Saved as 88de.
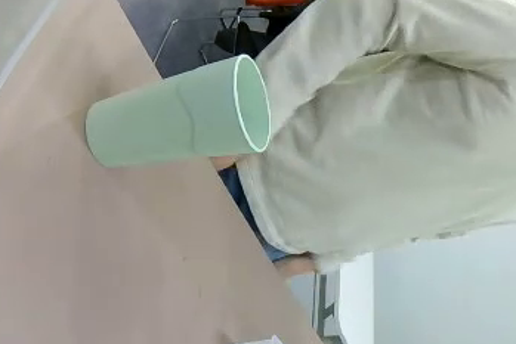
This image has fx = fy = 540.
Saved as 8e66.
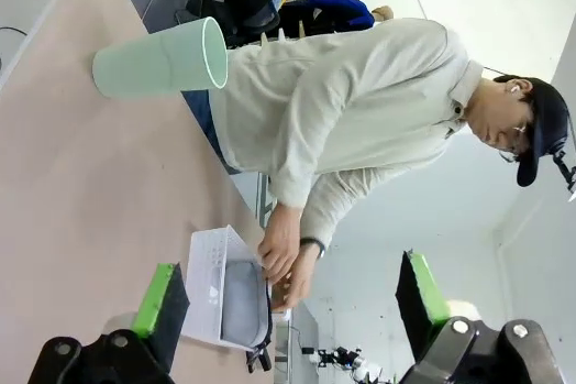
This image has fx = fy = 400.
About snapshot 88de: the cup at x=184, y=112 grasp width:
73 millimeters
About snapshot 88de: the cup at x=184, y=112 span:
175 millimeters
